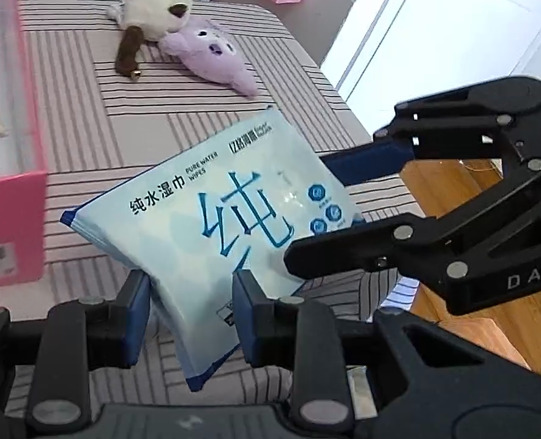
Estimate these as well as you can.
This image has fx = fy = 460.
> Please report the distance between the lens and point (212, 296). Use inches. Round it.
Its depth is about 7 inches.
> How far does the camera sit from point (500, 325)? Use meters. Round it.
Estimated at 1.36 meters.
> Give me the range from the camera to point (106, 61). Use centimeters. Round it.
Approximately 41 centimeters.
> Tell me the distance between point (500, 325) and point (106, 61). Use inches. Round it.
Close to 56 inches.
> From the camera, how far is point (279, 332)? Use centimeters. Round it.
I'd estimate 11 centimeters.
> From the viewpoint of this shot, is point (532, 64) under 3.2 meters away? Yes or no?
Yes.
